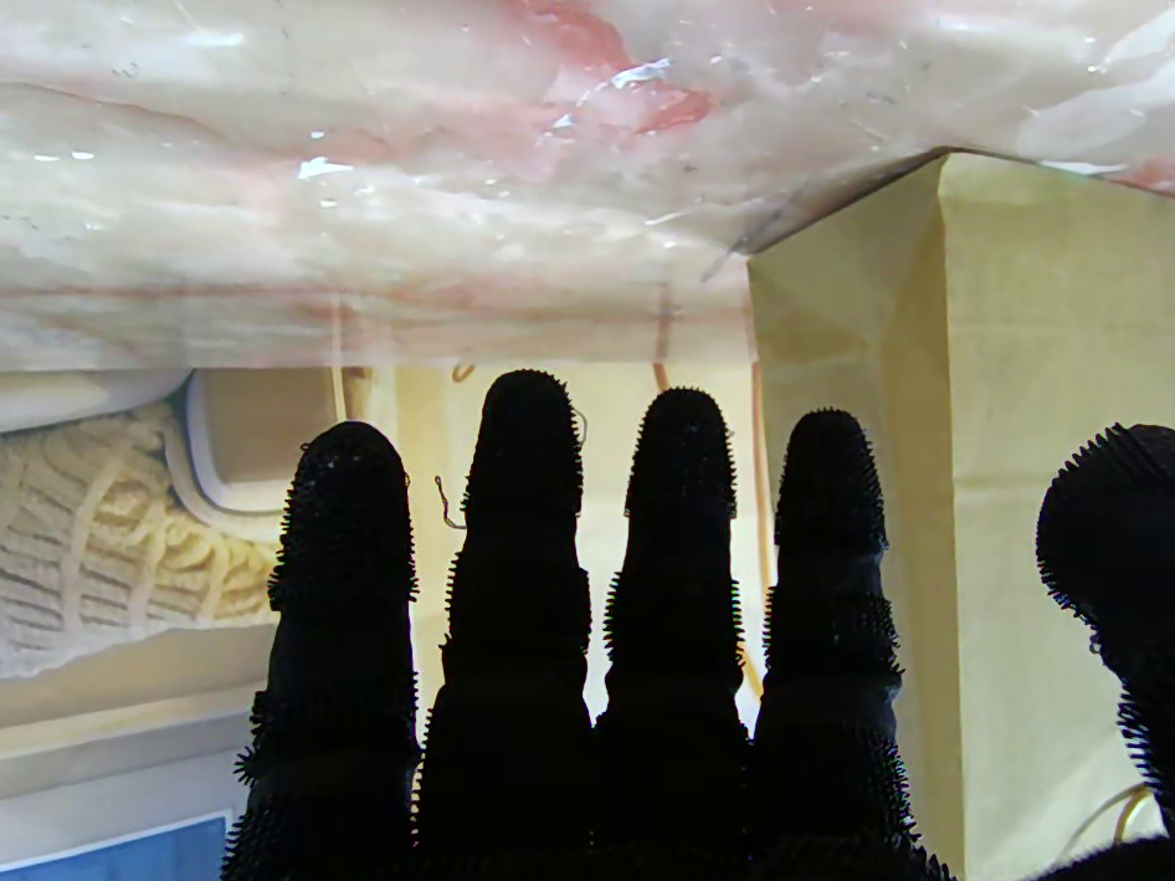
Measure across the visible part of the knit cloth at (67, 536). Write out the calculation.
Real size ≈ 15.8 cm
Edges: (49, 426), (87, 654)
Size in the image = √((87 − 49)² + (654 − 426)²) = 231 px
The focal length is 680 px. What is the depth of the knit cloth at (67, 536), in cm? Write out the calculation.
Depth = focal length × real size / size in the image = 680 × 15.8 / 231 = 46.5 cm
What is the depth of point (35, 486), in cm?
44.6
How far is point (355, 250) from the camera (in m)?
0.263
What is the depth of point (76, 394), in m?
0.450
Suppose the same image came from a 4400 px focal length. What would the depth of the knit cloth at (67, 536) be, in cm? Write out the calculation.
Depth = focal length × real size / size in the image = 4400 × 15.8 / 231 = 301.0 cm
